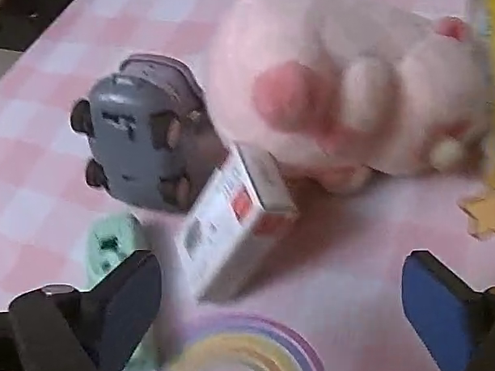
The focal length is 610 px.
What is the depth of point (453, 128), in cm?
22.0
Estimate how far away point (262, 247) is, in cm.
20.7
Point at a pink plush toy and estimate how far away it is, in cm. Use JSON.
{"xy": [345, 87], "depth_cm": 20.2}
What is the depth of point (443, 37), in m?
0.226
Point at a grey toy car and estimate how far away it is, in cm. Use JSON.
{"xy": [143, 120], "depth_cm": 22.5}
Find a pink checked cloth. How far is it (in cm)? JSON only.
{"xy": [319, 346], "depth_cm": 20.6}
